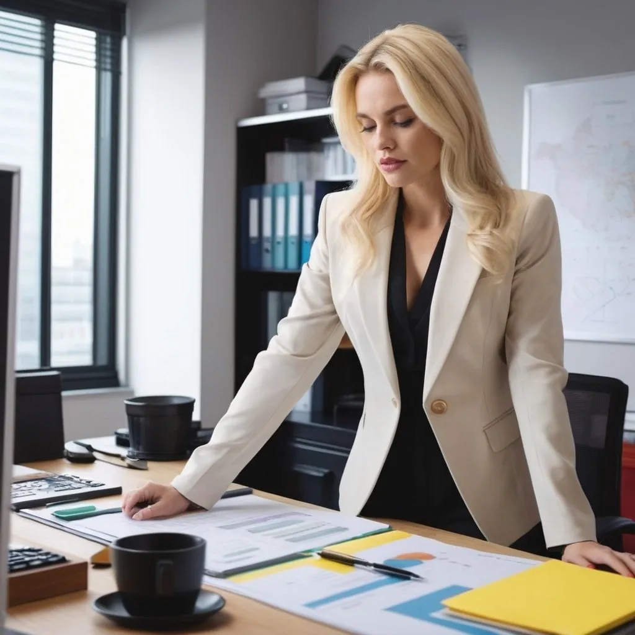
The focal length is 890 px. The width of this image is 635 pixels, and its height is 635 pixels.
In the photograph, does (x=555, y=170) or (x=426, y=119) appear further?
(x=555, y=170)

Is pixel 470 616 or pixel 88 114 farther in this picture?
pixel 88 114

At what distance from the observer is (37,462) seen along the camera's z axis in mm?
1979

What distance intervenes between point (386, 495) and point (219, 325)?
2.23 m

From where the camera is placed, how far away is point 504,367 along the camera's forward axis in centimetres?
169

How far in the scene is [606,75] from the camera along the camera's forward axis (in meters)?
3.03

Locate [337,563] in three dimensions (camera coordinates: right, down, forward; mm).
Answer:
(26, 332, 1194)

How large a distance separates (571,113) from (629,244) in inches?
20.2

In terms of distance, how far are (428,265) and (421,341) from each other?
171 mm

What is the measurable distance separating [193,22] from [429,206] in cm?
228

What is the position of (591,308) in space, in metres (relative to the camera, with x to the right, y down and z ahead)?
(0.95, -0.03, 3.08)

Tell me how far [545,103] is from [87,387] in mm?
2294

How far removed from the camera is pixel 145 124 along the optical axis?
13.0 feet

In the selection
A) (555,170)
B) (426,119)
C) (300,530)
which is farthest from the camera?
(555,170)

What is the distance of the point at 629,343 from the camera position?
2.99m

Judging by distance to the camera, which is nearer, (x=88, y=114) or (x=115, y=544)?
(x=115, y=544)

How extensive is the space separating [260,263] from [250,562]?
2.62 m

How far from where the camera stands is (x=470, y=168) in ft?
5.67

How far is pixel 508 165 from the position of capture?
3320 mm

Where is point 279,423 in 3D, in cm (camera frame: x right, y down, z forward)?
(-7, 21, 172)

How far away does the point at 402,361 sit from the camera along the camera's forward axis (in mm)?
1679

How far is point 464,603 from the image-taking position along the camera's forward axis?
1.03 meters

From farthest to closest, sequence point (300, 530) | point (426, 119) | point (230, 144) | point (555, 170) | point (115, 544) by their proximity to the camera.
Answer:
point (230, 144) > point (555, 170) > point (426, 119) > point (300, 530) > point (115, 544)
